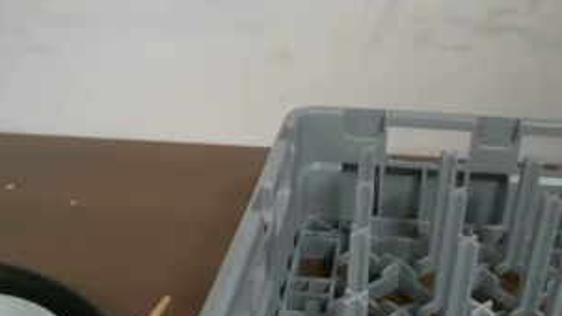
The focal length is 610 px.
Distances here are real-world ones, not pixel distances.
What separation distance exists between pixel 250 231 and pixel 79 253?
221 millimetres

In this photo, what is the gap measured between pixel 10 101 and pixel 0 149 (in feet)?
0.187

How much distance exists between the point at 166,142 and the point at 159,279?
0.245m

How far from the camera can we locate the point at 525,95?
1.894 feet

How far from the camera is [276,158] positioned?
1.175 ft

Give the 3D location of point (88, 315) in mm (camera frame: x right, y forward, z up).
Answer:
(-112, 351, -92)

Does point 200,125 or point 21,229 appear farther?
point 200,125

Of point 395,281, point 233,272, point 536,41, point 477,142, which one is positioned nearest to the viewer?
point 233,272

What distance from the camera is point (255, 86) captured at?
612 millimetres

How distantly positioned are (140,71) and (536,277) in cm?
42.6

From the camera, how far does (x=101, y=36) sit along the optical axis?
613 mm

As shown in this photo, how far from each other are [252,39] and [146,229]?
217 mm

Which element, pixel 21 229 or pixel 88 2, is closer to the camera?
pixel 21 229

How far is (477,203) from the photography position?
45.2cm

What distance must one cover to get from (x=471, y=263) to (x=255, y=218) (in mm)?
119

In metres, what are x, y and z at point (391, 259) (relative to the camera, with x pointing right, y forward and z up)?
(0.077, 0.409, -0.070)

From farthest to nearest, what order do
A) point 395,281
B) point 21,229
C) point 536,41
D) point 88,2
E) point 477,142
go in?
point 88,2 > point 536,41 > point 21,229 > point 477,142 > point 395,281

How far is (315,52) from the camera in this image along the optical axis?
590 mm

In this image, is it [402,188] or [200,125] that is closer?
[402,188]

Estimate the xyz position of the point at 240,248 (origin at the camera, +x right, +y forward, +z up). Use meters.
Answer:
(-0.018, 0.270, -0.041)

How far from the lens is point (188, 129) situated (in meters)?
0.640

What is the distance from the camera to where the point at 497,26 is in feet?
1.827

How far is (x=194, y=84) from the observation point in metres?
0.620
